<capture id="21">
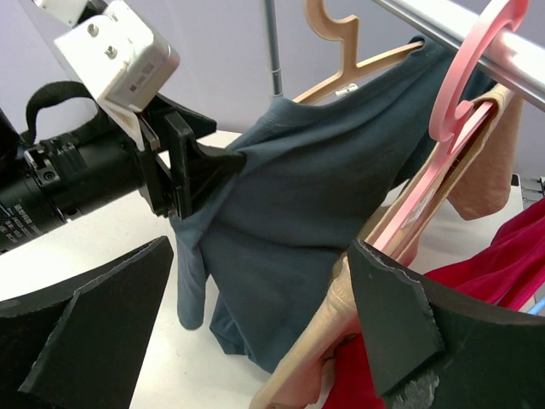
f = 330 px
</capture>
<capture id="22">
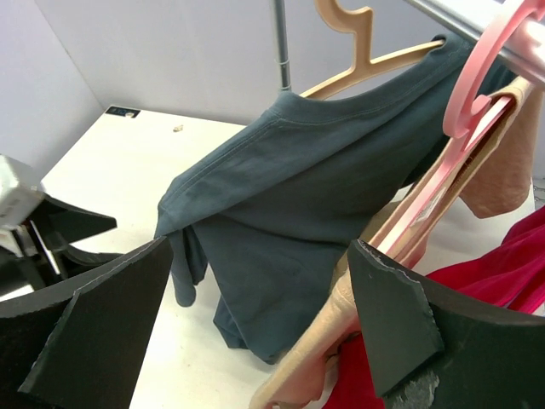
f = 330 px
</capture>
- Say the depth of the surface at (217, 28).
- 69 centimetres.
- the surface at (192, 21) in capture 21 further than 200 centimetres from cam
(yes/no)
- no
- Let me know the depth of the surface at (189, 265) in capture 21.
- 37 centimetres from the camera.
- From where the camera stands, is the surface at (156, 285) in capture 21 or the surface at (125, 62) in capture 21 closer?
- The surface at (156, 285) in capture 21.
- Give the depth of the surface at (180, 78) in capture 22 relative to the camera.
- Somewhere near 83 centimetres.
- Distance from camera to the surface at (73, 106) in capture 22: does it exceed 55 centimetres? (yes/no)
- yes
